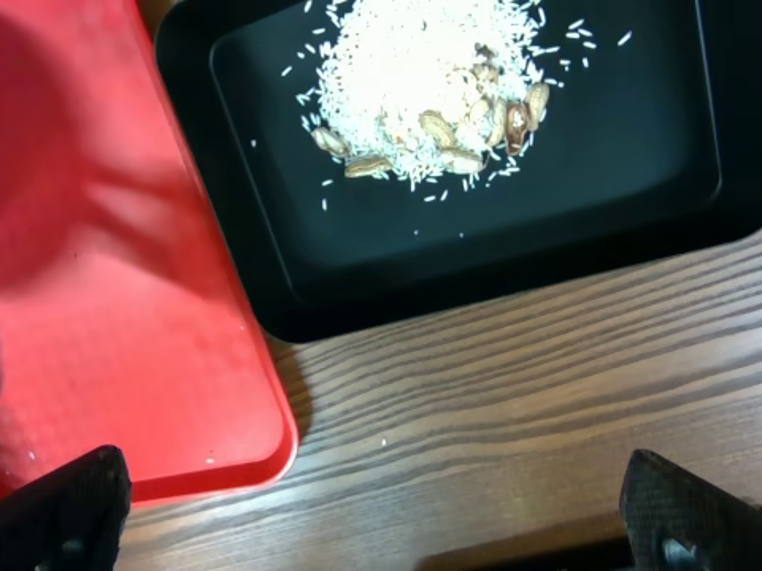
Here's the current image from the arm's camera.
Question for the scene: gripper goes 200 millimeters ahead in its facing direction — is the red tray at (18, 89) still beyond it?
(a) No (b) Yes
(b) Yes

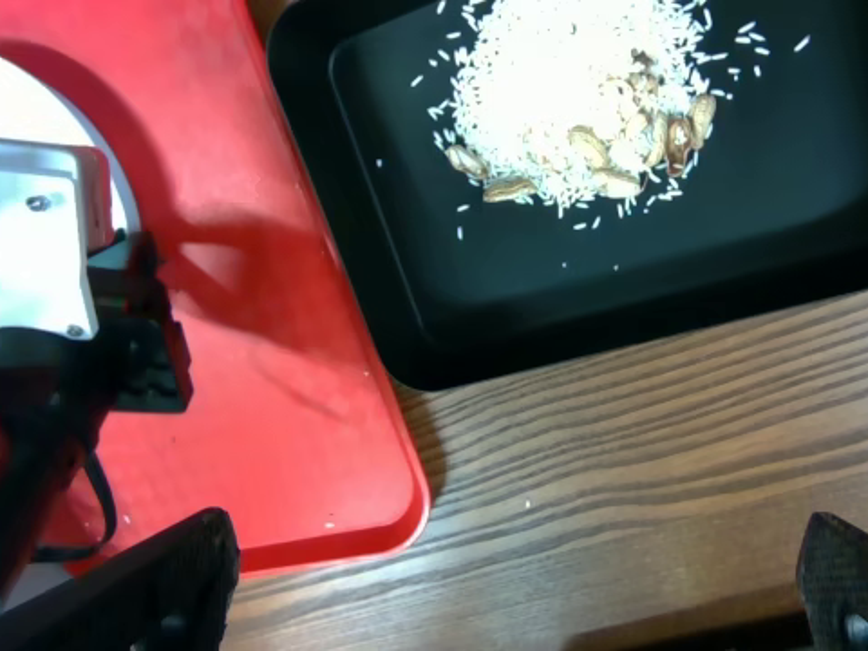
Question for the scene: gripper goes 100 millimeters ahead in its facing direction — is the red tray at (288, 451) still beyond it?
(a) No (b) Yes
(b) Yes

